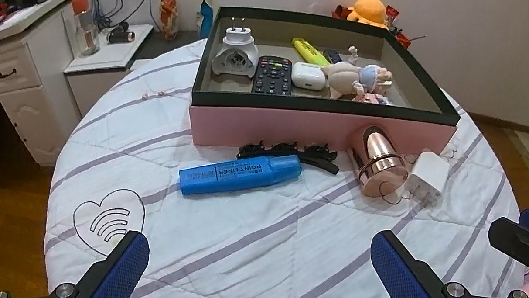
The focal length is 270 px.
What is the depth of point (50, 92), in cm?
76.8
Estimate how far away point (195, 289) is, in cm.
16.1
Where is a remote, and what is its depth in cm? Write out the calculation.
Position in the image: (273, 75)
Endpoints: (254, 73), (292, 77)
Size in the image = sqrt((292 - 254)^2 + (77 - 73)^2) = 38 px
Physical size ≈ 4.4 cm
Distance = focal length * physical size / size in the image = 270 * 4.4 / 38 = 31.3 cm
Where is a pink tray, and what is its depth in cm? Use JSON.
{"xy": [321, 130], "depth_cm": 24.0}
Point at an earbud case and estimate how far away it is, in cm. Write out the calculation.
Position in the image: (308, 74)
Endpoints: (291, 73), (326, 79)
Size in the image = sqrt((326 - 291)^2 + (79 - 73)^2) = 36 px
Physical size ≈ 4.2 cm
Distance = focal length * physical size / size in the image = 270 * 4.2 / 36 = 31.5 cm
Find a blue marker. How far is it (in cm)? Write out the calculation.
Position in the image: (240, 175)
Endpoints: (178, 184), (301, 165)
Size in the image = sqrt((301 - 178)^2 + (184 - 165)^2) = 124 px
Physical size ≈ 10.3 cm
Distance = focal length * physical size / size in the image = 270 * 10.3 / 124 = 22.4 cm
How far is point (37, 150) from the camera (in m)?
0.943
